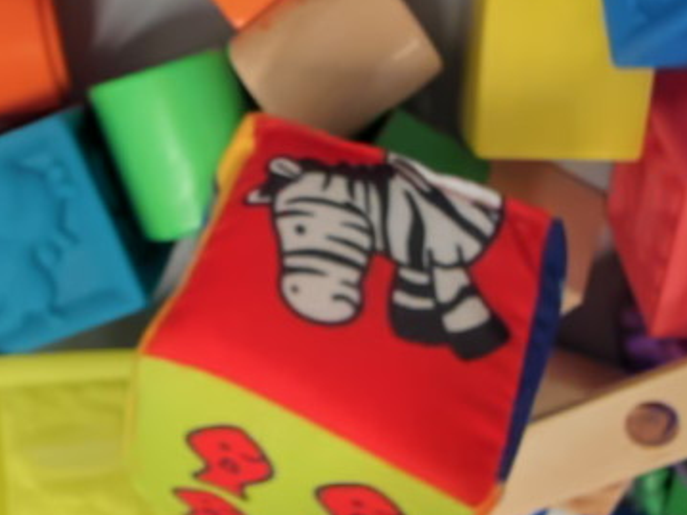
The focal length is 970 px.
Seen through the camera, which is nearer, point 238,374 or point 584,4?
point 238,374

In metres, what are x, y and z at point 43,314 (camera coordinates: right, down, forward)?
(-0.081, 0.015, 0.258)

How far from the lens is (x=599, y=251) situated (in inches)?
12.30

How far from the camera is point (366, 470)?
0.611 ft

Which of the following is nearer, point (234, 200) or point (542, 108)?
point (234, 200)

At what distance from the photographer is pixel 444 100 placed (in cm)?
29.8

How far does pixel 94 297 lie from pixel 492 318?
113mm

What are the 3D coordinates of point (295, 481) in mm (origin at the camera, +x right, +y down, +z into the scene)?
(-10, 46, 198)

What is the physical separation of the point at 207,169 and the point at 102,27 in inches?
2.44

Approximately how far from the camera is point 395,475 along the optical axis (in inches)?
7.25

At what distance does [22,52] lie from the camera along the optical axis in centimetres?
25.3

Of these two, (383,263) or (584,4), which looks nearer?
(383,263)

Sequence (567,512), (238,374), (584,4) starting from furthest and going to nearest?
(567,512), (584,4), (238,374)

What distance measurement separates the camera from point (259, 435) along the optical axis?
0.191 meters

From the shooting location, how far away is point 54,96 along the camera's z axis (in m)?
0.264

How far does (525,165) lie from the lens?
29.7 cm

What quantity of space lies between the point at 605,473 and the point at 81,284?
0.498 ft

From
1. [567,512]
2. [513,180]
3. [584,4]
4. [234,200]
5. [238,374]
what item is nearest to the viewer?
[238,374]

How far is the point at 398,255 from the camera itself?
0.667ft

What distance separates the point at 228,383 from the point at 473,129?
0.368 feet

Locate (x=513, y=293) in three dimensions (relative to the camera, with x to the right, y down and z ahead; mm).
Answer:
(36, 8, 206)

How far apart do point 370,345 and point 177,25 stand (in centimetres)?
14.1

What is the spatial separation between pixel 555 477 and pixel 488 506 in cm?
8.7
